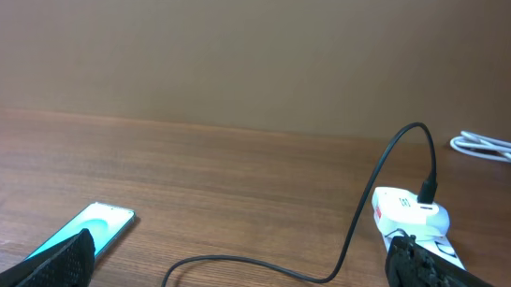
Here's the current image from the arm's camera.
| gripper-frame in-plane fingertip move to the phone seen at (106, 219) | Left 166 millimeters, down 171 millimeters. |
